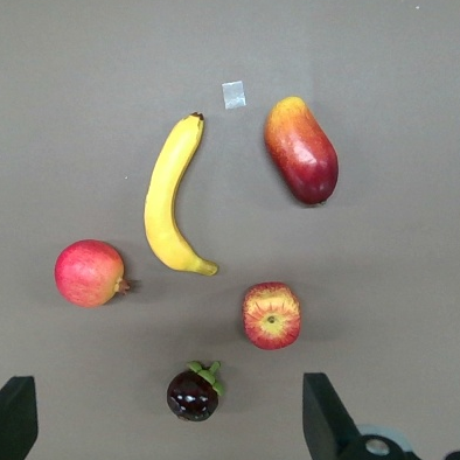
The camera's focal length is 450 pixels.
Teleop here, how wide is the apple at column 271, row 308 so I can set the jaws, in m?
0.062 m

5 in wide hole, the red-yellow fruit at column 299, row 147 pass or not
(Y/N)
Y

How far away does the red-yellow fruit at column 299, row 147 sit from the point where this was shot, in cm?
47.9 cm

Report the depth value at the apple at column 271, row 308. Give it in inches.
19.1 in

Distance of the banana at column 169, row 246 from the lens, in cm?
51.9 cm

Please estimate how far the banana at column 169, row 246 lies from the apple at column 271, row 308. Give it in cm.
13.3 cm

